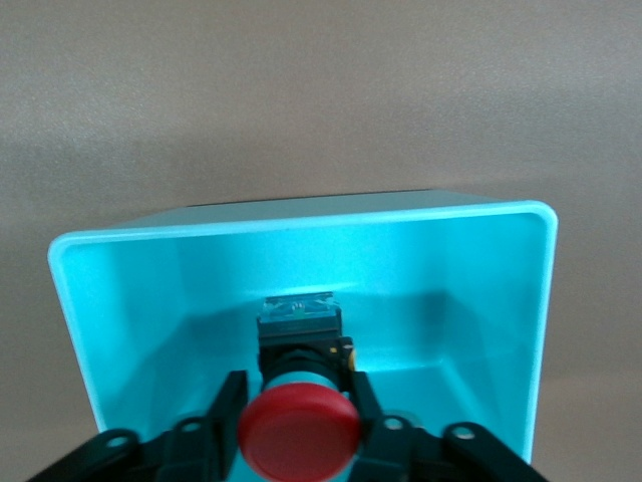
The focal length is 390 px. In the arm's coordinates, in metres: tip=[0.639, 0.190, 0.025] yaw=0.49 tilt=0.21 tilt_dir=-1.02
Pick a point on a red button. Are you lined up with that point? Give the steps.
Red button: at (302, 437)
Where the gripper would land: (303, 341)
Offset right in the image ≈ 0.004 m
Offset up in the image ≈ 0.017 m (as if seen from straight overhead; perspective puts the point's pixel below the landing spot)
Image right, in the arm's axes = (cos(yaw), sin(yaw)) = (cos(0.49), sin(0.49)) = (0.882, 0.471)
Image up, in the arm's axes = (-sin(yaw), cos(yaw)) = (-0.471, 0.882)
Move = offset right · image right + offset up · image up = 0.004 · (0.882, 0.471) + 0.017 · (-0.471, 0.882) = (-0.004, 0.017) m
Goal = tip + move = (0.639, 0.190) + (-0.004, 0.017) = (0.635, 0.207) m
Length of the move = √((-0.004)² + 0.017²) = 0.017 m
Lined up (within 0.02 m)? 0.017 < 0.02, so yes
